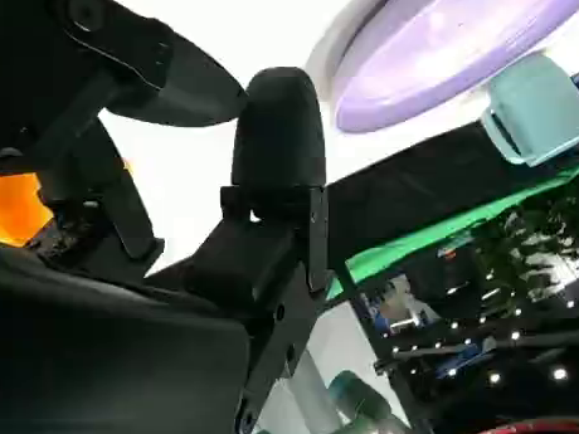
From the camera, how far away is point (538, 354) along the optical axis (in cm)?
466.2

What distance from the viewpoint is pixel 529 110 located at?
497mm

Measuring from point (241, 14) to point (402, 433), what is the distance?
143.2 centimetres

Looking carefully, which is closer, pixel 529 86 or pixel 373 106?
pixel 373 106

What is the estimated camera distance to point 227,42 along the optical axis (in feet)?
0.756

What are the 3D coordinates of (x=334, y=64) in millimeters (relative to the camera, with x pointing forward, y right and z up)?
(289, 26, 89)

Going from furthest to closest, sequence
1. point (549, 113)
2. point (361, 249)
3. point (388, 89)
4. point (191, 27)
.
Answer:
point (361, 249) → point (549, 113) → point (388, 89) → point (191, 27)

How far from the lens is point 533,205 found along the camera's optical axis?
408.9cm

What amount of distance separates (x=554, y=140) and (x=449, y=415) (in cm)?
501.3

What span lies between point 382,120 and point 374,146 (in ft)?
0.532

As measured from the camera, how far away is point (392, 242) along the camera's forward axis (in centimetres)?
93.6

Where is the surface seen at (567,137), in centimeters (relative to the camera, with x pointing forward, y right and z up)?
(47.8, 26.0, 7.5)

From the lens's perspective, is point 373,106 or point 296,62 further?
point 373,106

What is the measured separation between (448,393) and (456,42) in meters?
5.162

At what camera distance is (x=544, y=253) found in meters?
4.177

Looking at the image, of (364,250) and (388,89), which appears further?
(364,250)

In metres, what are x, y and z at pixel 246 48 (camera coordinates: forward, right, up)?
(0.240, -0.021, 0.083)

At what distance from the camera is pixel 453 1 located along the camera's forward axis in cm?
29.2

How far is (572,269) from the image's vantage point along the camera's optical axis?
417.0 cm

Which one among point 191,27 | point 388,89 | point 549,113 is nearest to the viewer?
point 191,27

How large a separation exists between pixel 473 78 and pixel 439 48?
0.057 metres

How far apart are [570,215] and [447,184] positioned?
3.635m

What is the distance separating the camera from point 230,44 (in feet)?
0.762
